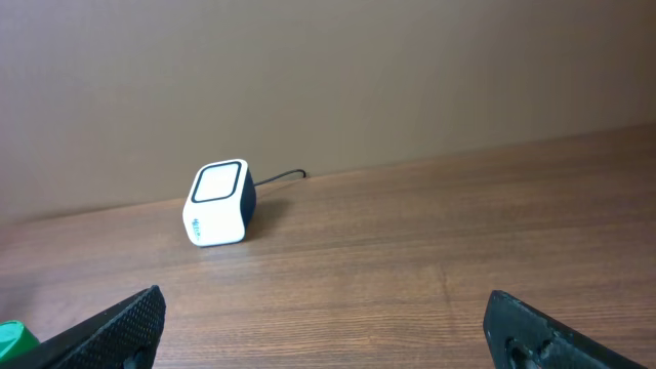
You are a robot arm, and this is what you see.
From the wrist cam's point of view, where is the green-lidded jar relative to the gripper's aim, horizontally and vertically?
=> Left 0.252m, down 0.160m.
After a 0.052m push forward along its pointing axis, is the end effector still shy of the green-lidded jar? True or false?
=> True.
